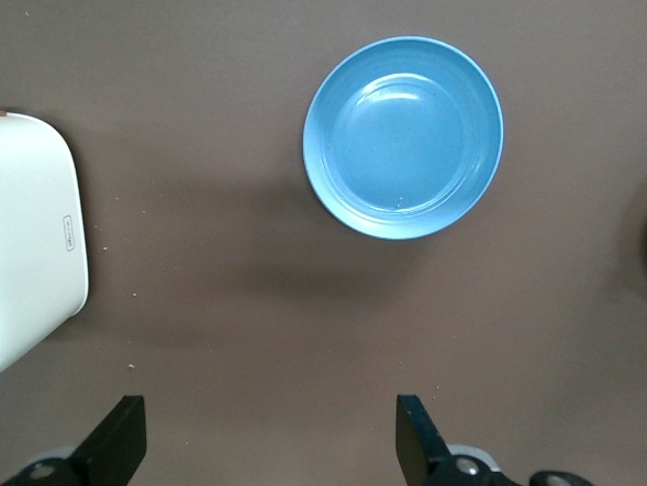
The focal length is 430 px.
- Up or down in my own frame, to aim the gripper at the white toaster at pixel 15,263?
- up
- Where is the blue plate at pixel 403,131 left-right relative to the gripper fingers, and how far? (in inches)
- right: 5 inches
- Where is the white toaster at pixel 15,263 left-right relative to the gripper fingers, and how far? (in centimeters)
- left: 24 centimeters
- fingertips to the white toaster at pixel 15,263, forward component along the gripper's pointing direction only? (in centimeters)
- 20 centimeters
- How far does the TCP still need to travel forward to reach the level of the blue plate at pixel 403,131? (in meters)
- 0.29 meters
